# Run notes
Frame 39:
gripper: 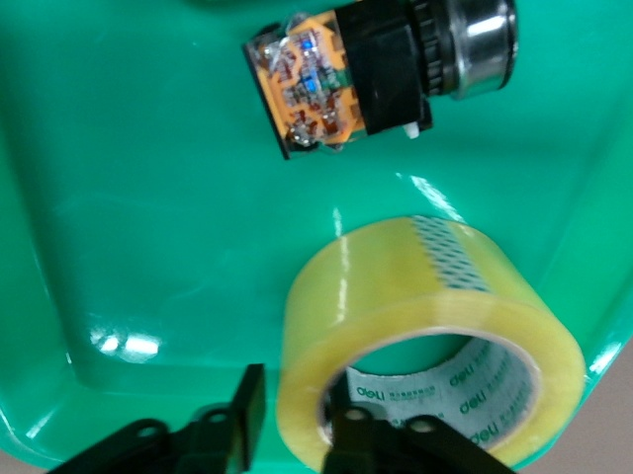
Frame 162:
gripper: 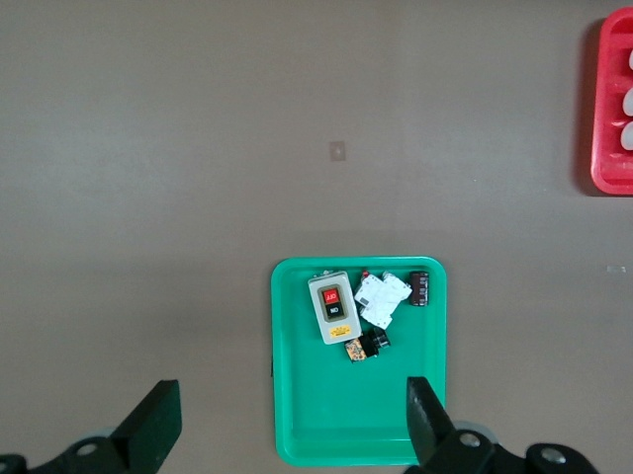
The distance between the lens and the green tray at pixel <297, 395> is 61.6 cm.
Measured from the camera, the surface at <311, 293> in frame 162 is 55.4 cm away.
